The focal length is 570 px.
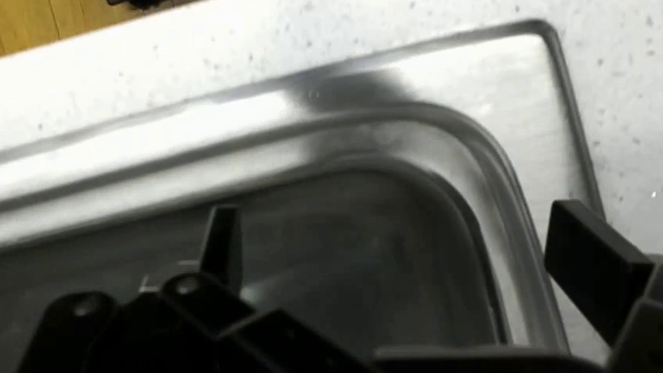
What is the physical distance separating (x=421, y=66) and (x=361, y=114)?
0.103ft

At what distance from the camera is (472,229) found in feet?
0.837

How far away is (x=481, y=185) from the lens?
24.9cm

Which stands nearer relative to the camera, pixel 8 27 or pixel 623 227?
pixel 623 227

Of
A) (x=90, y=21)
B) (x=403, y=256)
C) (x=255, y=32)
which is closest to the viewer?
(x=255, y=32)

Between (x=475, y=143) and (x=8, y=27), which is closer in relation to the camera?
(x=475, y=143)

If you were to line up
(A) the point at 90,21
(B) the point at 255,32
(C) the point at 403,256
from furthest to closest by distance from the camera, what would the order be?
1. (A) the point at 90,21
2. (C) the point at 403,256
3. (B) the point at 255,32

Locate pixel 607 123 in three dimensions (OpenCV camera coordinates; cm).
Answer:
(11.3, -2.6, 24.4)

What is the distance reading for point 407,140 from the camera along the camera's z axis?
0.247m

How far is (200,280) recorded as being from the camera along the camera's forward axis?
115 mm

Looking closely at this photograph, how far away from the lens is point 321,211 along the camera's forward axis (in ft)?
0.845

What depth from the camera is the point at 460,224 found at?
0.256 m

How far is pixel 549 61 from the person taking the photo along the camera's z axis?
0.779 feet

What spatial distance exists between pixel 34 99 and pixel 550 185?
8.81 inches

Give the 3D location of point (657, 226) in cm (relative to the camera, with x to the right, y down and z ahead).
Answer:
(13.5, 1.6, 25.1)

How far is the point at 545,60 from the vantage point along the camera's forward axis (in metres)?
0.237

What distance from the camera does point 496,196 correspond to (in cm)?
24.9

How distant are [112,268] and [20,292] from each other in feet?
0.159

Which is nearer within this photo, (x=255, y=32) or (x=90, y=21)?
(x=255, y=32)

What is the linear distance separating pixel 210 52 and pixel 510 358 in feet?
0.601

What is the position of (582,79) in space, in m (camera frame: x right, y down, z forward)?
(0.103, -0.044, 0.242)

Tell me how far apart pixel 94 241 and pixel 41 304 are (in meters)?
0.044
